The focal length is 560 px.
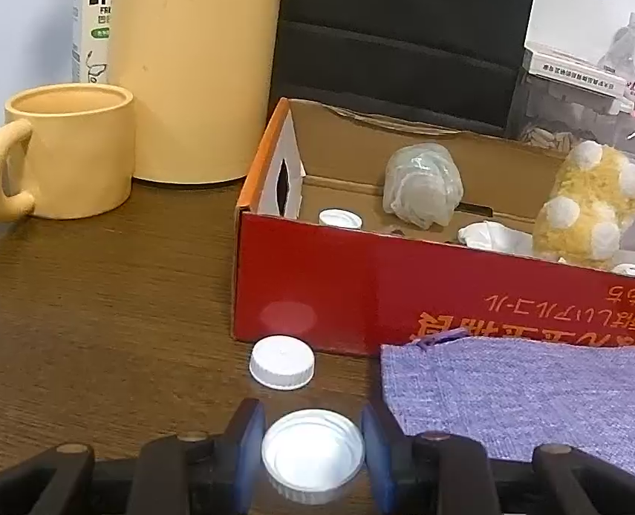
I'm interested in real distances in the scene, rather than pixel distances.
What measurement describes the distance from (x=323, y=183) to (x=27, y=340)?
27.6 cm

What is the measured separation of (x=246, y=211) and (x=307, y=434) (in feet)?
0.413

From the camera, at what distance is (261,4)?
390 millimetres

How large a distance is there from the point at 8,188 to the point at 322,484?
1.037ft

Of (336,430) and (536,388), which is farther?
(536,388)

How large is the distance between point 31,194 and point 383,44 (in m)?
0.343

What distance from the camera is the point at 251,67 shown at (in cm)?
41.1

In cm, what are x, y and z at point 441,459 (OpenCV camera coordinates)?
(2.2, 3.6, 9.4)

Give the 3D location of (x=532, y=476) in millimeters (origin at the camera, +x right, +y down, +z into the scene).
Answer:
(40, 40, 91)

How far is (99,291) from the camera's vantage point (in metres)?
0.288

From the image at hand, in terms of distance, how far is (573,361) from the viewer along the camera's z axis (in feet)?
0.784

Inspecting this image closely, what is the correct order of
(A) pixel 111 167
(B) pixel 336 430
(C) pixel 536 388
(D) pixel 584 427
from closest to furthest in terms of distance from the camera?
(B) pixel 336 430 < (D) pixel 584 427 < (C) pixel 536 388 < (A) pixel 111 167

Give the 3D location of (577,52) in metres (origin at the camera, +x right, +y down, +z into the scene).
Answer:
(0.309, -0.247, 0.578)

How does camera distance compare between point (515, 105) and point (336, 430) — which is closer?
point (336, 430)

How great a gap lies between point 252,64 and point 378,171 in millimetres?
134

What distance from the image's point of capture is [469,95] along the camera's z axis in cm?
50.9

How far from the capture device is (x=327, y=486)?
0.123 m

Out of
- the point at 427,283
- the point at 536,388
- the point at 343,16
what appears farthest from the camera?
the point at 343,16

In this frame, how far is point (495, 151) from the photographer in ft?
1.443

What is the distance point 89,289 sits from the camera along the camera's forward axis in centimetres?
28.9

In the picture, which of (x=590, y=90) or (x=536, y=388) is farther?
(x=590, y=90)

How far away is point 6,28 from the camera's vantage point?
0.625 meters

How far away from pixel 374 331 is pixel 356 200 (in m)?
0.200
